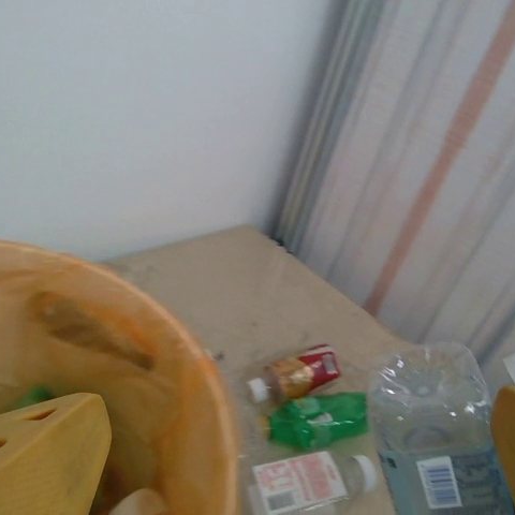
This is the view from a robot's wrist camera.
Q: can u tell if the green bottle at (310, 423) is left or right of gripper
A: right
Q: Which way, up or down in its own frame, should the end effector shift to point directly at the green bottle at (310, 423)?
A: down
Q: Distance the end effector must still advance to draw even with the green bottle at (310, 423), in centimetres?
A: about 29.5 cm
